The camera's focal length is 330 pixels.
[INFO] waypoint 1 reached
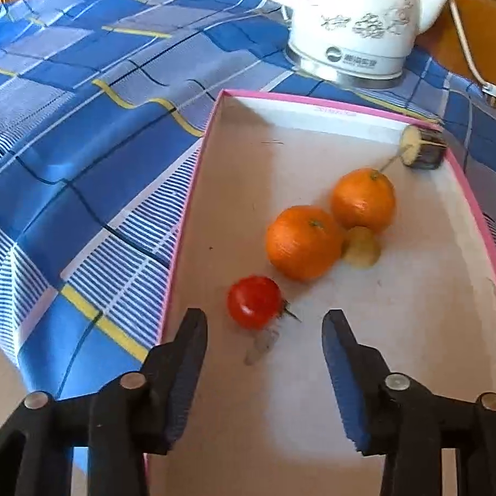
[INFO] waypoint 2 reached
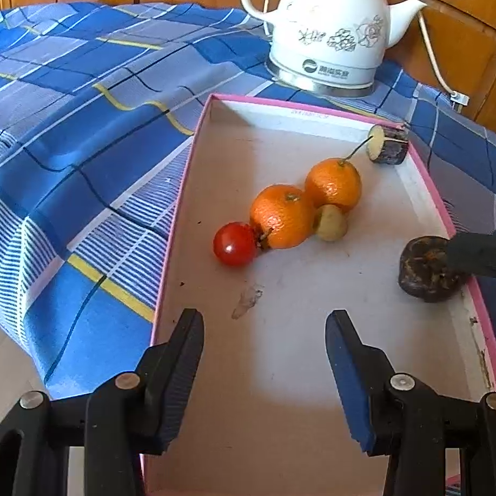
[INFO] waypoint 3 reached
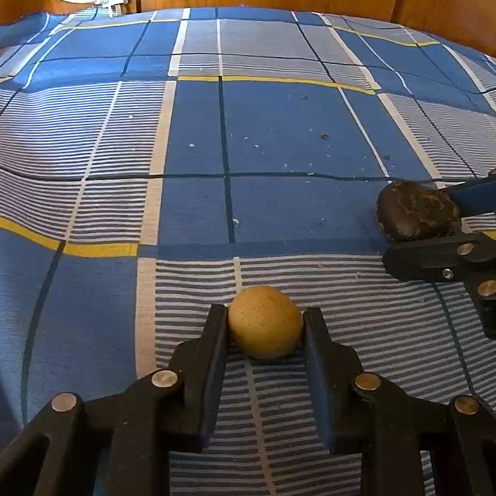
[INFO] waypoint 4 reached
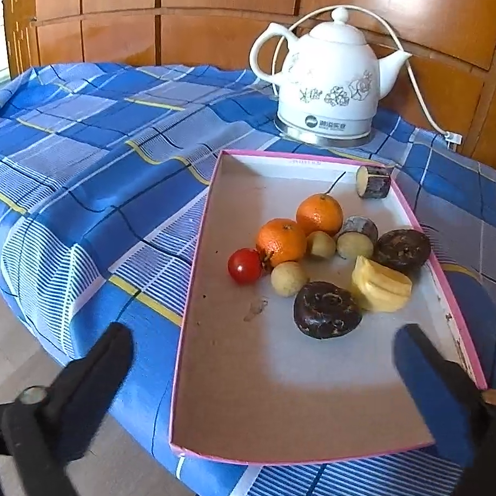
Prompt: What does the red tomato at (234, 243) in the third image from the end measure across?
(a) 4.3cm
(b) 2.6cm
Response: b

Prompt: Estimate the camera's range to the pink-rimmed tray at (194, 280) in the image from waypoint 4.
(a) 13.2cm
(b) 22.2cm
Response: b

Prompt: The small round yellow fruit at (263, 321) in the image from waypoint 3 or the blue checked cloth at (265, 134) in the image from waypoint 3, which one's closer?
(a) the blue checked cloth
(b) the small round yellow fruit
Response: b

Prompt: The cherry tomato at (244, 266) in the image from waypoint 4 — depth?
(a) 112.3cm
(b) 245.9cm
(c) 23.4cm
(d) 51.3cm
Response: c

